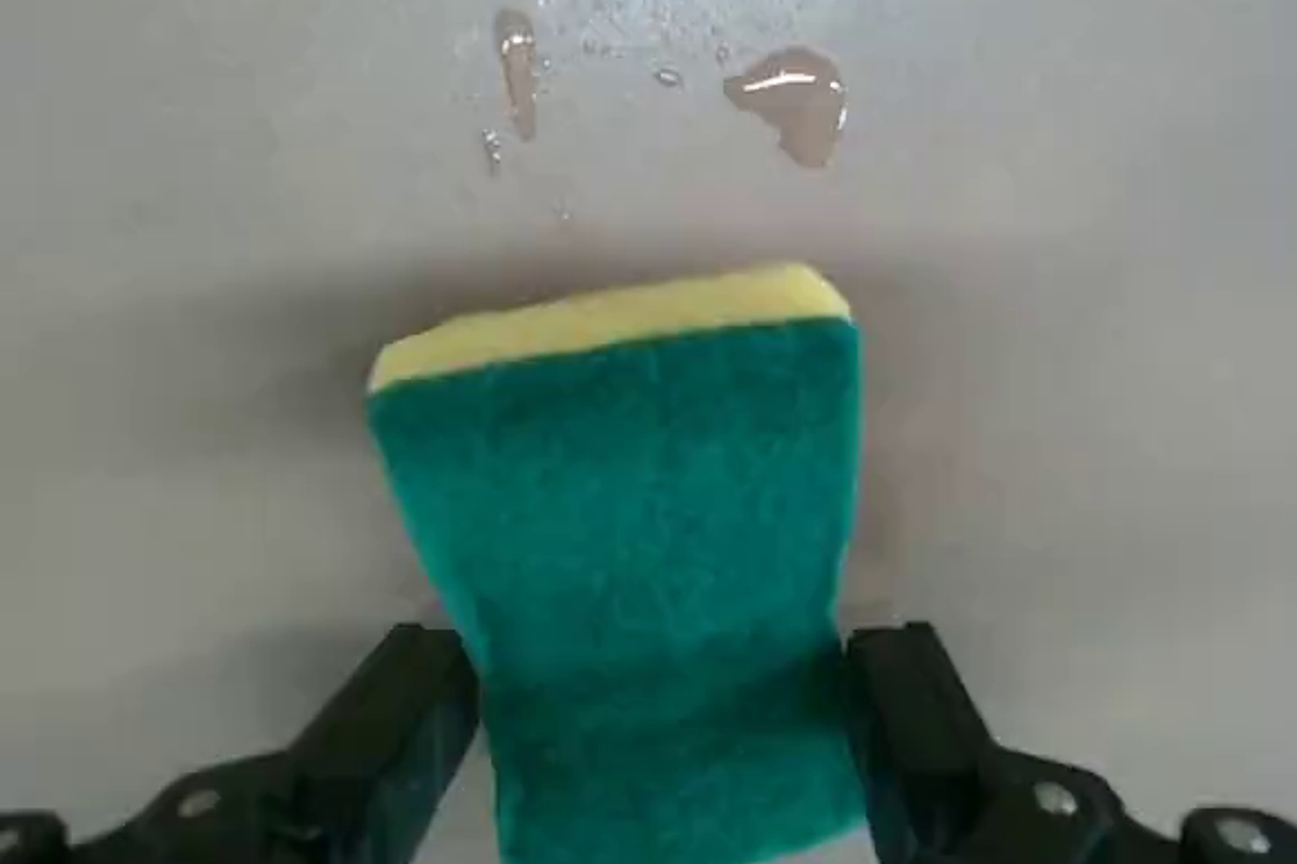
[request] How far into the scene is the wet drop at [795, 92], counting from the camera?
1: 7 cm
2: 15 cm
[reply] 2: 15 cm
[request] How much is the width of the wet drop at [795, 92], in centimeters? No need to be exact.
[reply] 2 cm
